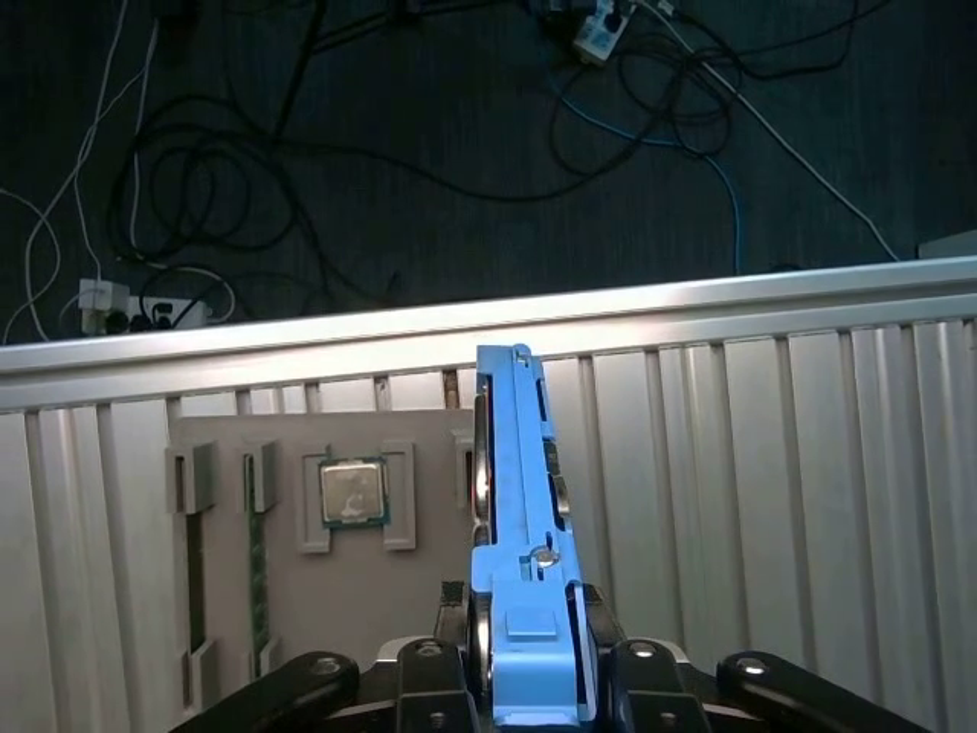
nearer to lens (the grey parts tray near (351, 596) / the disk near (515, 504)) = The disk
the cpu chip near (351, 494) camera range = 33.0 centimeters
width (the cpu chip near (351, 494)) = 3.5 centimeters
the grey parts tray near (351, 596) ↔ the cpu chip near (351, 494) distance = 6.2 centimeters
